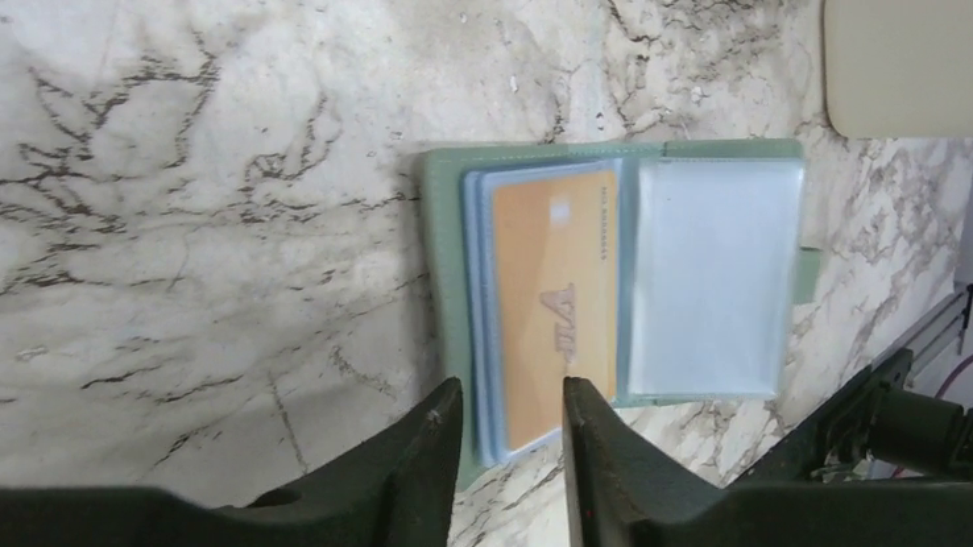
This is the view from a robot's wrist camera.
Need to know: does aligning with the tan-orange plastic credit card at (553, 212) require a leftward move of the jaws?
No
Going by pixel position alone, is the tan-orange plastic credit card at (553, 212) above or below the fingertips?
Above
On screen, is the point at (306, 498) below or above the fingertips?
Below
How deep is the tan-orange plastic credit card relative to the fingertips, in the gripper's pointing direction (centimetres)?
5.6 centimeters
